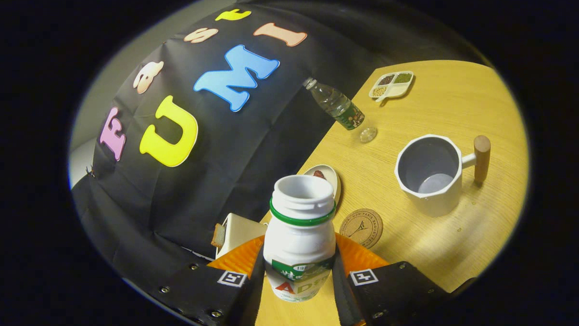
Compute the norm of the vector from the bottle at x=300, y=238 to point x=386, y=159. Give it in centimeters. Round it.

Approximately 32 centimetres.

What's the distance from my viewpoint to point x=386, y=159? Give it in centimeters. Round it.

Approximately 32 centimetres.

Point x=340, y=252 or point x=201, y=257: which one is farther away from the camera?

Point x=201, y=257.

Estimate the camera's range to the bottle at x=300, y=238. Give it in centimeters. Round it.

Approximately 9 centimetres.

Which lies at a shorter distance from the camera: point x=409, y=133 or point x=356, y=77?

Point x=409, y=133.

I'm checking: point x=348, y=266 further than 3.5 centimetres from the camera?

Yep.

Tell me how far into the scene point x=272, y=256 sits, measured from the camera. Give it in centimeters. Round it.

Approximately 9 centimetres.

